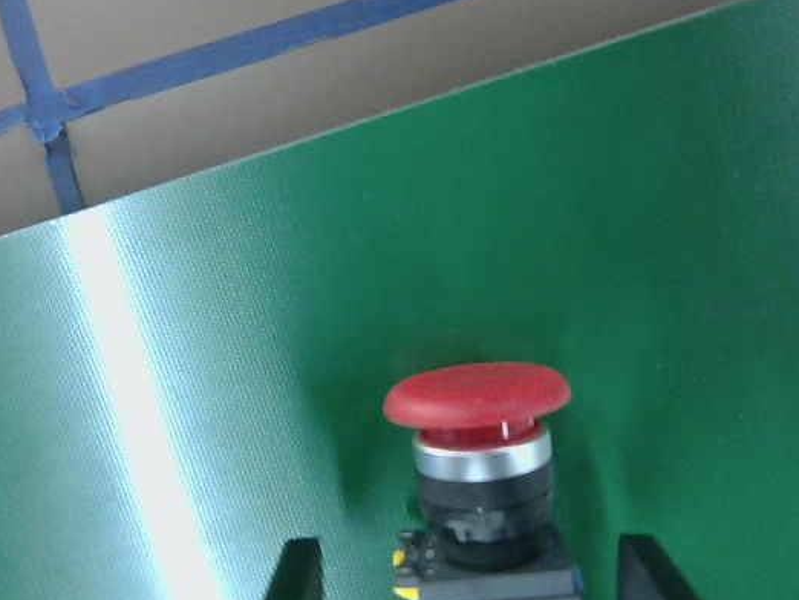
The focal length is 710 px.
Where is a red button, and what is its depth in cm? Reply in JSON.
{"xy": [475, 404], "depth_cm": 14.7}
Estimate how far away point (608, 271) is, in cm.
16.5
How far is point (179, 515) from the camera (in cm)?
17.0
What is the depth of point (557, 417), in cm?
16.8
